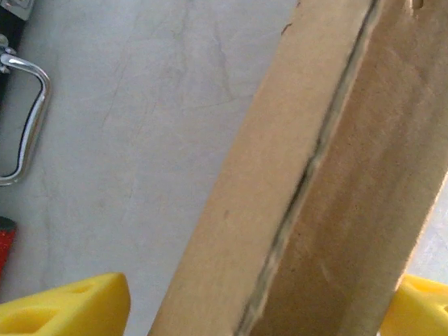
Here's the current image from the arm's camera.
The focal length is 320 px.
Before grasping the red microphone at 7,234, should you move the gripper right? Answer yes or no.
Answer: no
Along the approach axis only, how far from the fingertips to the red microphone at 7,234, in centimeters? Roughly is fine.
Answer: Still 13 cm.
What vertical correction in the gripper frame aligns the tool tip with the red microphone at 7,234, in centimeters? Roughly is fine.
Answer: The gripper should go 8 cm down.
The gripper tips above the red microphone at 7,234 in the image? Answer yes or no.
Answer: No.
